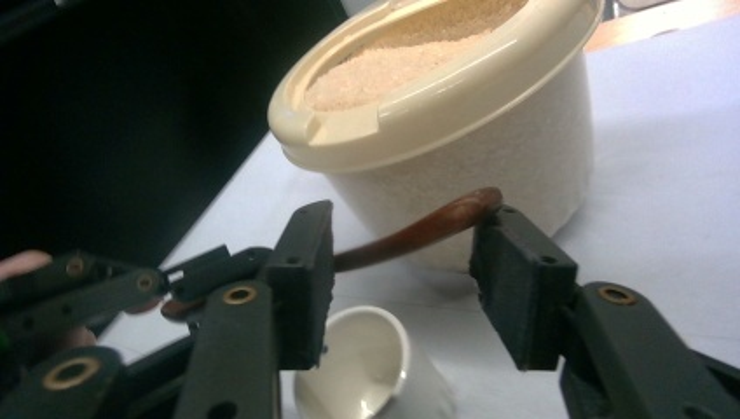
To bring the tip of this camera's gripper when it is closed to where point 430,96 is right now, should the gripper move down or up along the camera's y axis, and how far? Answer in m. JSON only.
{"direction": "up", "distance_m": 0.052}

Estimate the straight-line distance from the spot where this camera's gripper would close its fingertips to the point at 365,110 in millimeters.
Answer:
81

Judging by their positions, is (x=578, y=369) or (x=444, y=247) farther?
(x=444, y=247)

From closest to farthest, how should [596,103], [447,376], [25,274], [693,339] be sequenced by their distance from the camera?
[25,274] → [693,339] → [447,376] → [596,103]

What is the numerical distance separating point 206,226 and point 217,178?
2.911 ft

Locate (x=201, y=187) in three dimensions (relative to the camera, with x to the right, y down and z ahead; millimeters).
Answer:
(-568, -72, 1283)

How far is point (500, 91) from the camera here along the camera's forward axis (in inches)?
6.06

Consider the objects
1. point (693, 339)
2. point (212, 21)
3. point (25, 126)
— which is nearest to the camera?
point (693, 339)

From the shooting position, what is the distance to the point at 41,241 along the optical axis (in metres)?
0.929

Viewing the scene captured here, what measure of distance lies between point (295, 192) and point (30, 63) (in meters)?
0.911

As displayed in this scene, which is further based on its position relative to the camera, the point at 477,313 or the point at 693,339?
the point at 477,313

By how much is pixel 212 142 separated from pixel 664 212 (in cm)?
132.8

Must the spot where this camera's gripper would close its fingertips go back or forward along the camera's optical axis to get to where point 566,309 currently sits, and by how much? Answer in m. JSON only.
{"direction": "back", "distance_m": 0.039}

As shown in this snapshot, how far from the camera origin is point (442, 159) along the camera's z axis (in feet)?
0.587

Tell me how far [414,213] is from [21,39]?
3.825 ft

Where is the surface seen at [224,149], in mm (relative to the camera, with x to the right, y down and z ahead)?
(-519, -214, 1356)

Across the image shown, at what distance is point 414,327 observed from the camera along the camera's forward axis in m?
0.260

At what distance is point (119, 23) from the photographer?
107.2cm

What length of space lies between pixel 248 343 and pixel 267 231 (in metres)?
0.389

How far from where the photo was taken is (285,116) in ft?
0.684

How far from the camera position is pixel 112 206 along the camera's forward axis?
1057 millimetres

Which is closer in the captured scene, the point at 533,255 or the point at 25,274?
the point at 533,255

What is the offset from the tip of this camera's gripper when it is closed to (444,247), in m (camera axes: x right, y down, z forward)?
(0.036, 0.016, 0.116)

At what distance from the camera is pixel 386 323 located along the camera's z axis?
0.627ft

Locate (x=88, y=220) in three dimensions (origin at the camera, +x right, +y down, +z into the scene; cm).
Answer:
(-75.5, 3.2, 101.0)

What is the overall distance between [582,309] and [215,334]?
64 millimetres

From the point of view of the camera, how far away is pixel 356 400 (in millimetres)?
221
